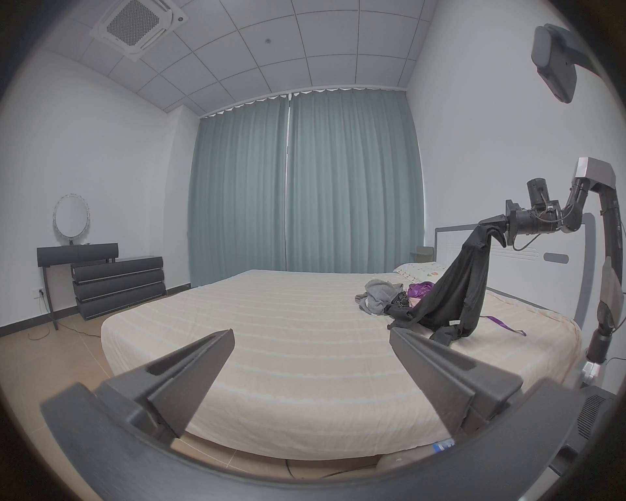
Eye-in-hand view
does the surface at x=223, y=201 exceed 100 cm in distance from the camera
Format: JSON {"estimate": true}
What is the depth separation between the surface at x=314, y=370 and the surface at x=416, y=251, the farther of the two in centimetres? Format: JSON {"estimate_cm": 145}
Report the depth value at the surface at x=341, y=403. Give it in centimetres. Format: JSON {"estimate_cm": 27}
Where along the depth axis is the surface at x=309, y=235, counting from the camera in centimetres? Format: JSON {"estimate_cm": 200}
